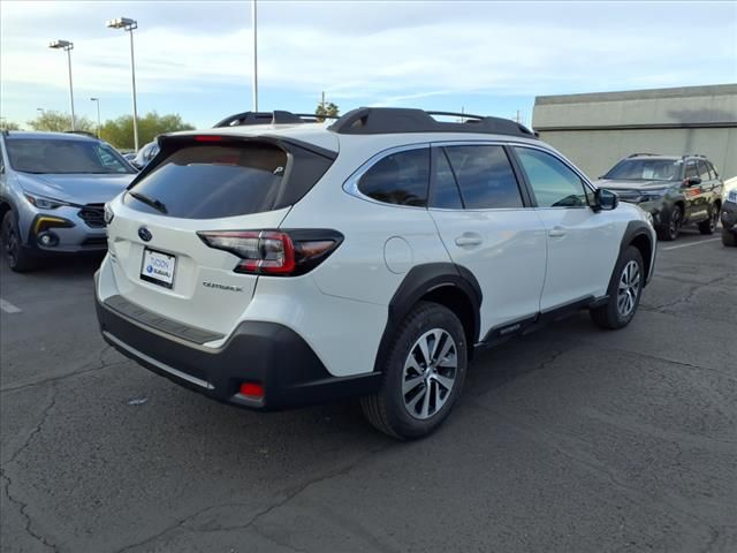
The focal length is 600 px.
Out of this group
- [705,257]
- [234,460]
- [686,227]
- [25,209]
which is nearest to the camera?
[234,460]

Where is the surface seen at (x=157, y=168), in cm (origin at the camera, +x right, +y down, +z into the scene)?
(-128, -65, 363)

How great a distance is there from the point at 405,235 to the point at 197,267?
1.06m

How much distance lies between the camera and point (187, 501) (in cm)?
285

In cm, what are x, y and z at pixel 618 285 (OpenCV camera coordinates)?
(221, 8, 529)

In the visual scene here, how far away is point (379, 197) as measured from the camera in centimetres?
311

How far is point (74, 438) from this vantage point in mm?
3438

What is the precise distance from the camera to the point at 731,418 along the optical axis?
3.72 metres

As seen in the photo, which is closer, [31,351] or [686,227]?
[31,351]

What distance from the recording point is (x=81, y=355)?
15.6 feet

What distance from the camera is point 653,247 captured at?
5.78 meters

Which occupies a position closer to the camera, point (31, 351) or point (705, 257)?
point (31, 351)

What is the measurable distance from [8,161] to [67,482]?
6199 mm

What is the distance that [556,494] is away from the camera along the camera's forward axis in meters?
2.90

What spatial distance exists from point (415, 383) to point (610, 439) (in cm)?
120

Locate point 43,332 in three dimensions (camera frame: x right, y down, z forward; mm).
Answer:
(-2876, 494, 5293)

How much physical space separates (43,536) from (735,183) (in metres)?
23.1

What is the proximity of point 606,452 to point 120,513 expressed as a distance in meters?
2.52

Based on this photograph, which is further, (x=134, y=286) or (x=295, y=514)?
(x=134, y=286)

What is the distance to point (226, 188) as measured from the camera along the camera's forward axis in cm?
298

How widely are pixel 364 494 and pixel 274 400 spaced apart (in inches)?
26.4

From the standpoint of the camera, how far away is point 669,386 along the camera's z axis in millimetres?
4215

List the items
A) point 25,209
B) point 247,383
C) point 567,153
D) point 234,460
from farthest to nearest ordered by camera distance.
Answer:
1. point 567,153
2. point 25,209
3. point 234,460
4. point 247,383
